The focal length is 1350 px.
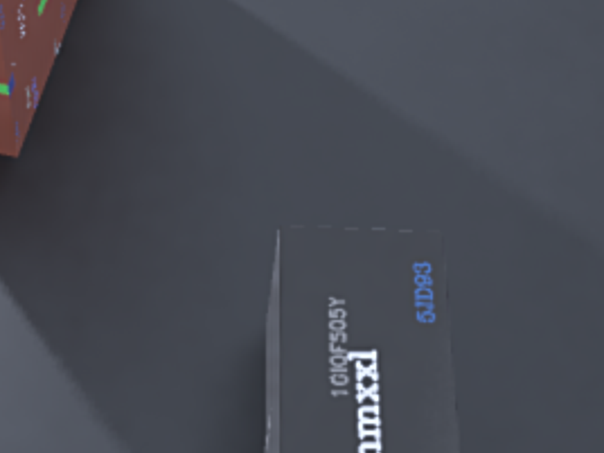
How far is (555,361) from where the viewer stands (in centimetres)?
57.8

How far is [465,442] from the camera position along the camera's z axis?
55.3 centimetres

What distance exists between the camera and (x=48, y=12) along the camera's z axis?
2.022 ft

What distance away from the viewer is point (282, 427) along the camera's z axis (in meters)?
0.465
